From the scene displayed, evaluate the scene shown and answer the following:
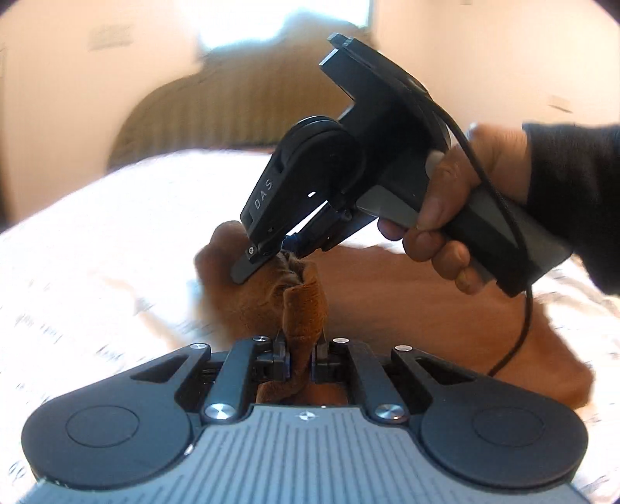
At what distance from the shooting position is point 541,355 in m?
0.219

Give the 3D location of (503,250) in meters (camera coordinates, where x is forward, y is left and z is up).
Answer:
(0.122, -0.102, 0.005)

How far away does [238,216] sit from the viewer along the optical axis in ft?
1.437

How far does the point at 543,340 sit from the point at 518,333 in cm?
3.7

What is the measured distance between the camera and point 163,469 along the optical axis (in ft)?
0.127

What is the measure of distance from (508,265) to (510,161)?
2.22 inches

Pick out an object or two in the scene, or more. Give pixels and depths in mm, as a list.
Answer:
- small brown garment (407, 310): 279 mm
- padded olive headboard (232, 104): 1076 mm

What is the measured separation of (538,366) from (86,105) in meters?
1.321

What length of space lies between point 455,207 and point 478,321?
199 mm

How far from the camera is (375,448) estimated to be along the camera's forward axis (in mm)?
48

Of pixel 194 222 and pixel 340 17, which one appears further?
pixel 340 17

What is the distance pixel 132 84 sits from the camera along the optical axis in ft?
2.606

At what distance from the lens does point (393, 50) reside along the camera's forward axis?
1545 mm

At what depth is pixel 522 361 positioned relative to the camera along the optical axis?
0.215 metres

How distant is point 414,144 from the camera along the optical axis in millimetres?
147

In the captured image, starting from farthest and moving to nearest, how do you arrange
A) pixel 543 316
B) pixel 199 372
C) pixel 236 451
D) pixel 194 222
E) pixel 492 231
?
pixel 194 222
pixel 543 316
pixel 492 231
pixel 199 372
pixel 236 451

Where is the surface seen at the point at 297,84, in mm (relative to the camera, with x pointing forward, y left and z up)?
(1220, 37, 853)
